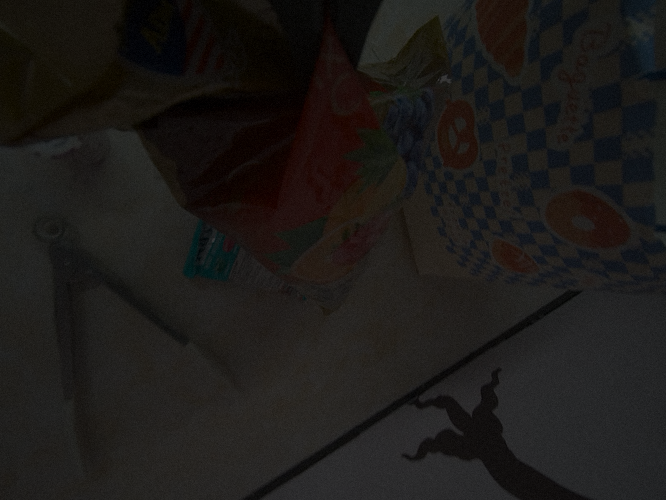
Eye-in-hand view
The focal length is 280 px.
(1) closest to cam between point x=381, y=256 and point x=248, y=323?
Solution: point x=248, y=323
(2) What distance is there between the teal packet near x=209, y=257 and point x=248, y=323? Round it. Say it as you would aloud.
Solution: ten centimetres
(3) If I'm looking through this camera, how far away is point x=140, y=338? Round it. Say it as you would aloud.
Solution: thirty centimetres
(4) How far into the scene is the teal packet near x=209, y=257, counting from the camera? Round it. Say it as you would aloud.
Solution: twenty-nine centimetres
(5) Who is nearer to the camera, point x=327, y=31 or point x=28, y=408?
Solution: point x=327, y=31
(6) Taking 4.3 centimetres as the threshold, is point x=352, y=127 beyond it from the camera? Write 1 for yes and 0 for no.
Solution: 1
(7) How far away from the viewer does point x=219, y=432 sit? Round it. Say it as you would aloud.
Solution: thirty-six centimetres
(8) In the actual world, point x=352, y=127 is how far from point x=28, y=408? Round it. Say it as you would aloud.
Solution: forty centimetres
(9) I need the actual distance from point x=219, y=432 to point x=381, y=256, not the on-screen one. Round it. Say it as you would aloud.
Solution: thirty-one centimetres
